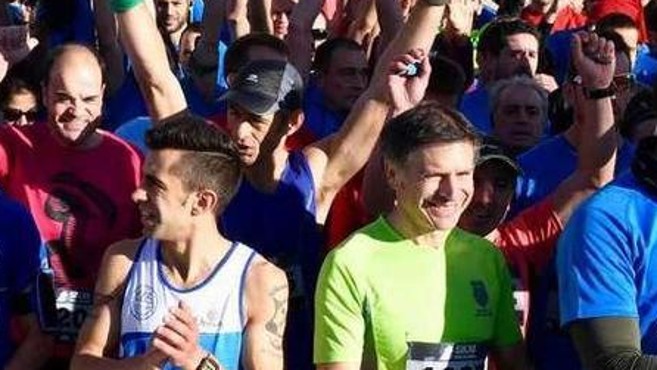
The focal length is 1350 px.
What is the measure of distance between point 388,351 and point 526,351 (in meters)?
0.44

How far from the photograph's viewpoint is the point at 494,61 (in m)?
6.35

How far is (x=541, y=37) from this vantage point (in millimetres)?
8320

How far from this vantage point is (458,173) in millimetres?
3482

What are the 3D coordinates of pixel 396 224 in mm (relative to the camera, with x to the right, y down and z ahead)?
(181, 106, 3592)

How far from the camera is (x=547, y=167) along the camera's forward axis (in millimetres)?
4680

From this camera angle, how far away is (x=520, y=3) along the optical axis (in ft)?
29.8

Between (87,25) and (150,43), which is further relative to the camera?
(87,25)

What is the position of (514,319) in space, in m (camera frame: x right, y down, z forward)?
(0.50, 0.36, 3.63)

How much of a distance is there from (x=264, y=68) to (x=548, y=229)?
3.41ft

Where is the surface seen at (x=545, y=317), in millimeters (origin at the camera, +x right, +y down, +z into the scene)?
(661, 404, 4141)

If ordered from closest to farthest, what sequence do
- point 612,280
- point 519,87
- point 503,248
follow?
point 612,280, point 503,248, point 519,87

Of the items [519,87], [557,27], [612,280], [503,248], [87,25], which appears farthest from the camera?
[557,27]

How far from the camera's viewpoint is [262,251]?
4.27m

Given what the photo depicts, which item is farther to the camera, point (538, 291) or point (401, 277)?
point (538, 291)

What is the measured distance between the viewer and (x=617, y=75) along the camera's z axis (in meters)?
5.72

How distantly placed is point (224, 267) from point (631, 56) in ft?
12.1

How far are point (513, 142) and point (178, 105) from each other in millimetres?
1354

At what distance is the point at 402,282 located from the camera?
11.4ft

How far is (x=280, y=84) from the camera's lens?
4350 millimetres

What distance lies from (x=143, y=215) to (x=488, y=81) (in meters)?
3.31

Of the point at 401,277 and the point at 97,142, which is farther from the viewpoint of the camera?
the point at 97,142

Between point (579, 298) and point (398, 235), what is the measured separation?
54cm
